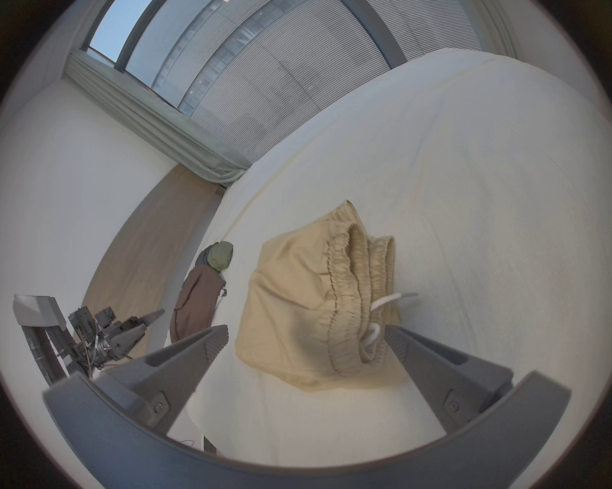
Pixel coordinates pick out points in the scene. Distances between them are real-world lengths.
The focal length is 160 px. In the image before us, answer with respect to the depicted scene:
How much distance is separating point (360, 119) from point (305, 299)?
54.6cm

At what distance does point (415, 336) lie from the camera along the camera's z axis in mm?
68

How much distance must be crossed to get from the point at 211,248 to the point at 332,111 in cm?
83.6

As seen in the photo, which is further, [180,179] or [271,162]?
[180,179]

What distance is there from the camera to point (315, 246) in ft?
0.738

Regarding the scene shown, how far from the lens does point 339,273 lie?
0.174 m

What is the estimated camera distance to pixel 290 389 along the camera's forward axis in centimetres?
17.7

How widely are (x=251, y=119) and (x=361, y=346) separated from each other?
1.412 metres

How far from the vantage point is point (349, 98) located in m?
0.658

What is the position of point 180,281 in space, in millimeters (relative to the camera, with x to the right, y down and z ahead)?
(-736, 212, 821)

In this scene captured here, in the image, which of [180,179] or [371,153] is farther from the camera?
[180,179]

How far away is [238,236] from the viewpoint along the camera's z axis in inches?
21.70

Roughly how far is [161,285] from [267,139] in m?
1.224

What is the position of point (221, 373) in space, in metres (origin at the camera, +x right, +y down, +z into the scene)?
(-0.176, 0.271, 0.271)

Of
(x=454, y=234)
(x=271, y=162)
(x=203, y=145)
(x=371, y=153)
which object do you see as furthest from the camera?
(x=203, y=145)

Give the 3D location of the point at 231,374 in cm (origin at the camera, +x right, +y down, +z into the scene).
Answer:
(-14.2, 25.1, 25.4)

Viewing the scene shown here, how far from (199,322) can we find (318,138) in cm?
73.3

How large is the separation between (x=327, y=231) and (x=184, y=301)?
0.539m

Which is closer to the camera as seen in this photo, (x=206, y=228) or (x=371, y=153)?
(x=371, y=153)

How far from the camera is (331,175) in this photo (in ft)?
1.183

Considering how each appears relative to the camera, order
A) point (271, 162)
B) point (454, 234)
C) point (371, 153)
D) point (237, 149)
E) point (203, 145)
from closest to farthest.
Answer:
point (454, 234) → point (371, 153) → point (271, 162) → point (203, 145) → point (237, 149)

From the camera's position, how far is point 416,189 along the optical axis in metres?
0.199

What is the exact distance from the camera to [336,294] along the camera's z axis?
17.8 centimetres
